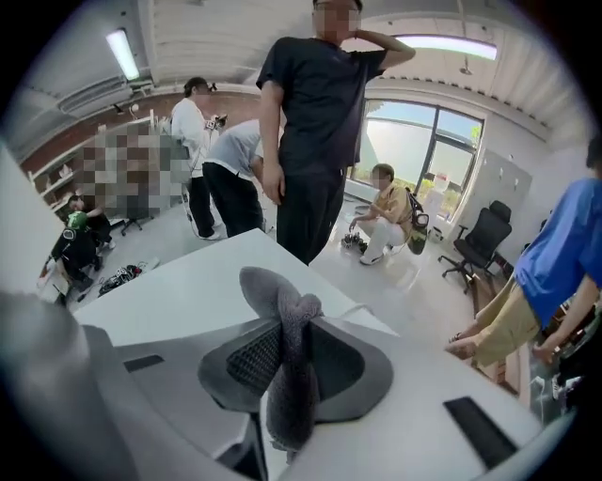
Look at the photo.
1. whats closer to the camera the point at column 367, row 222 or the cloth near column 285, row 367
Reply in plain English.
From the camera's viewpoint, the closer of the point at column 367, row 222 and the cloth near column 285, row 367 is the cloth near column 285, row 367.
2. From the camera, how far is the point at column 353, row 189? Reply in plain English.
Measured from the camera, the point at column 353, row 189 is 3189 mm away.
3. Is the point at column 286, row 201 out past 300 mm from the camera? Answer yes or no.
yes
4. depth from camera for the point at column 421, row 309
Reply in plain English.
The z-distance from the camera to the point at column 421, row 309 is 1027 mm.
